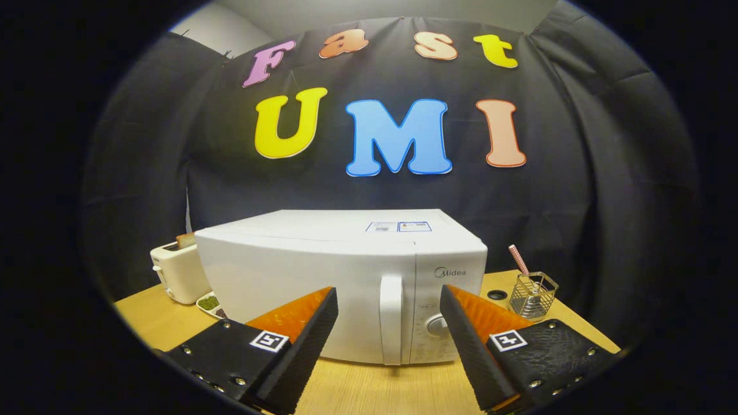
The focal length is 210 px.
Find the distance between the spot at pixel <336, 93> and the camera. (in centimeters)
64.8 centimeters
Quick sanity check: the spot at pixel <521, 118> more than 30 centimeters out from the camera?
Yes
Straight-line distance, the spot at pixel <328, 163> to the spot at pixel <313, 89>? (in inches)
14.0 inches
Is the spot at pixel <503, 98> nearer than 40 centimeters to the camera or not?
No
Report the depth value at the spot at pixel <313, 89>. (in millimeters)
663 millimeters
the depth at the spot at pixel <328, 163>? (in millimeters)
668 millimeters
